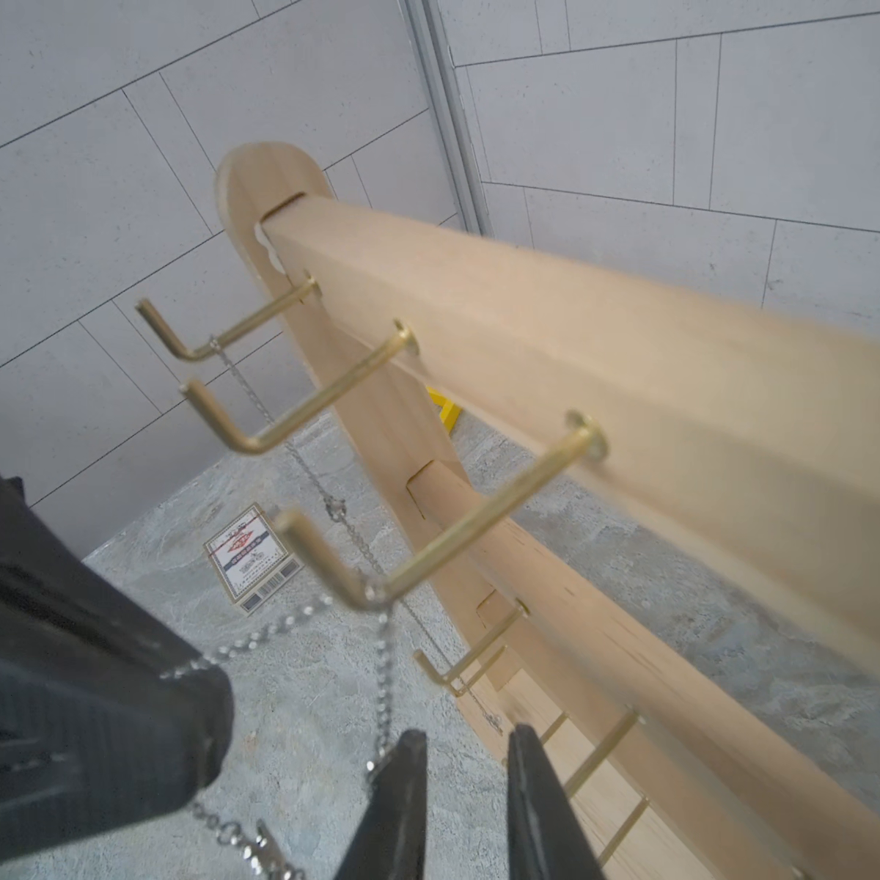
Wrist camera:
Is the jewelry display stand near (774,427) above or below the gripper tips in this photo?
above
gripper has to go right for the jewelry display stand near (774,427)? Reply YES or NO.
YES
